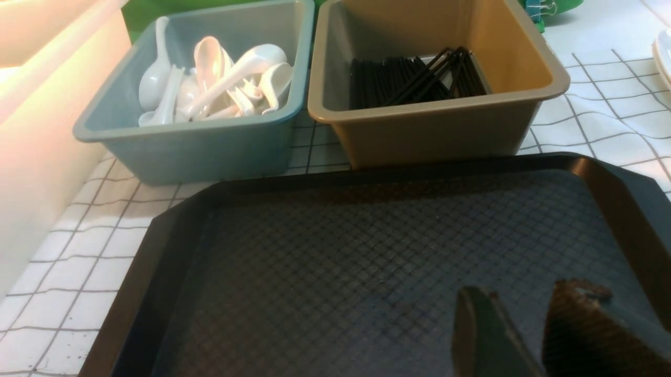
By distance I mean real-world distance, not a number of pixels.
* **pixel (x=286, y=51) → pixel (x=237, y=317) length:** 44.0 centimetres
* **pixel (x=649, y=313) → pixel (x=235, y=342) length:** 30.7 centimetres
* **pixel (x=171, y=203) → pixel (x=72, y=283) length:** 12.4 centimetres
